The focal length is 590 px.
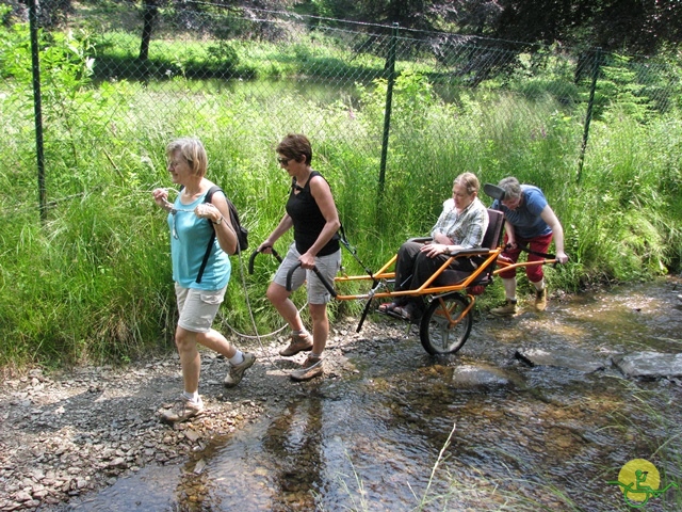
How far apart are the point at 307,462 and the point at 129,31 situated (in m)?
4.47

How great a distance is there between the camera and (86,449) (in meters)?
3.74

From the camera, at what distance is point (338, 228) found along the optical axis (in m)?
4.29

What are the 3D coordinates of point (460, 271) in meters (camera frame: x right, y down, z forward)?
(1.03, 0.13, 5.03)

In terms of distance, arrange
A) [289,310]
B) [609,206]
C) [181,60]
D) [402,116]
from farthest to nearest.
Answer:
1. [609,206]
2. [402,116]
3. [181,60]
4. [289,310]

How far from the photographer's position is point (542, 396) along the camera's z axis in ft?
15.8

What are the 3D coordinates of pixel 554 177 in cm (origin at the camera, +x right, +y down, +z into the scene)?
(289, -106, 792)

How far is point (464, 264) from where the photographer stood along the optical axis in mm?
5047

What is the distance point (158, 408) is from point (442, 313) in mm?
2543

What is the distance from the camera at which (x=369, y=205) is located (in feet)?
21.3

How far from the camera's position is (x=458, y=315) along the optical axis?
18.3ft

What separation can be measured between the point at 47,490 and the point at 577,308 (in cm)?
574

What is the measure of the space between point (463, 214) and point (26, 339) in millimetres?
3729

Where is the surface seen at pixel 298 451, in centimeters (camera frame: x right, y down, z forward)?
(-28, 129, 387)

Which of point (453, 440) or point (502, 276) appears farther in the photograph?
point (502, 276)

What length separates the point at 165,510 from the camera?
3.28 metres

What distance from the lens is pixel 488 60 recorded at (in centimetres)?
777

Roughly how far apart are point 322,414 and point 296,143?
6.49ft

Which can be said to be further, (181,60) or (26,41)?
(181,60)

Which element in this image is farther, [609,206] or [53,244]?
[609,206]

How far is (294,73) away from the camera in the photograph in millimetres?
6496

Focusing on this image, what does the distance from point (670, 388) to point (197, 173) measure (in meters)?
4.35

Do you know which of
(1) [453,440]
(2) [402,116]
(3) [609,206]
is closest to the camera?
(1) [453,440]
